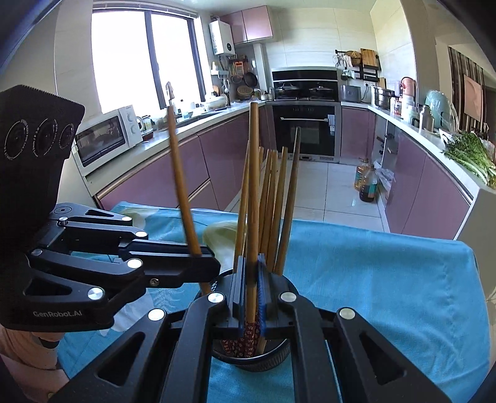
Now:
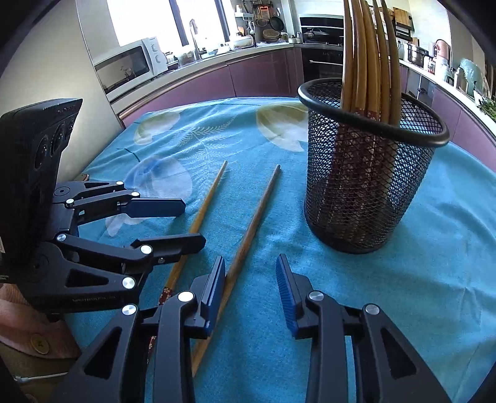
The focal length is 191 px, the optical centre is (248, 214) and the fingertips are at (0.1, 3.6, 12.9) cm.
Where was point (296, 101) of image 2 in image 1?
[236, 220]
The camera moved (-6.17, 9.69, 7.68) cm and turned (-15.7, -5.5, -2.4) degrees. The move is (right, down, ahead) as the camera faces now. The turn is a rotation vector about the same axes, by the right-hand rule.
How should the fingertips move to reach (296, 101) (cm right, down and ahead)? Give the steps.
Match in image 1: (236, 220)
Lens distortion: too large to triangulate
Estimated depth ≈ 26.0 cm
Right of the camera ≈ 7.6 cm
Down from the camera ≈ -18.2 cm
From the fingertips = (right, down, depth) - fingertips = (7.6, -18.2, 26.0) - (0.1, 3.6, 12.9) = (7.5, -21.8, 13.1) cm
Between the fingers? no
